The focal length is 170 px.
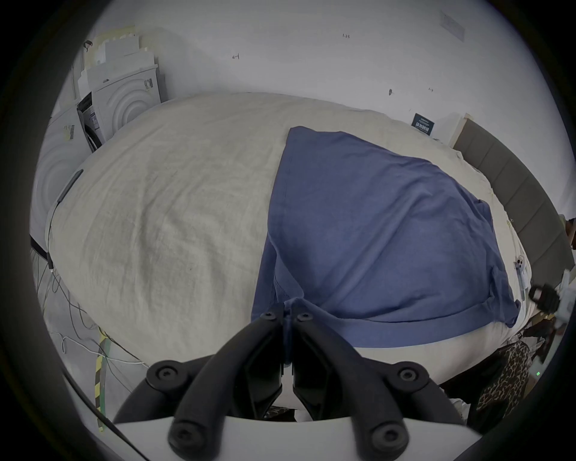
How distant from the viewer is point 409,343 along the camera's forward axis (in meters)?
0.133

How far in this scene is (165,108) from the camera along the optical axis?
59.6cm

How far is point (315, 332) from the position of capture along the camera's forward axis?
0.234 ft

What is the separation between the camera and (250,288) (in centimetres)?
16.2

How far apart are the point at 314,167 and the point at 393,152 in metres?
0.282

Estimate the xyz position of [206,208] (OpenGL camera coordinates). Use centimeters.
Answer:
(-11.2, 3.1, -21.4)

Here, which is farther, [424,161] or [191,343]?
[424,161]

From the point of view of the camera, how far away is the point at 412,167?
0.344m

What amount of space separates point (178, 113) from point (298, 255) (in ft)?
2.495

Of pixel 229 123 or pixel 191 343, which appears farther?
pixel 229 123

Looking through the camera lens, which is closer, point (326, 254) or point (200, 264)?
point (200, 264)

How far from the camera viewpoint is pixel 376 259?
7.44 inches

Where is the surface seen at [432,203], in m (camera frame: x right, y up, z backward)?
(0.301, 0.057, -0.270)

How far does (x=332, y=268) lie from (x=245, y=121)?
44.8 centimetres

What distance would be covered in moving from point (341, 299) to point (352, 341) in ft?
0.148

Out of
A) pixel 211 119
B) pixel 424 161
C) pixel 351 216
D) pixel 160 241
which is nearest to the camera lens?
pixel 160 241

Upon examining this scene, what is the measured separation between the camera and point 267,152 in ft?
1.002

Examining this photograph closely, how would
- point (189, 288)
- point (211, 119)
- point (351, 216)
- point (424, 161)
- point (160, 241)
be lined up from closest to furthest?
point (189, 288)
point (160, 241)
point (351, 216)
point (424, 161)
point (211, 119)

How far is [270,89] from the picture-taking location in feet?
2.705

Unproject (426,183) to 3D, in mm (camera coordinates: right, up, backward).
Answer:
(332, 114, -311)

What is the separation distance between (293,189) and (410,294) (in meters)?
0.217

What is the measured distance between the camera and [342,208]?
23.6cm

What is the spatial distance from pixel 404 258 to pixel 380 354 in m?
0.129
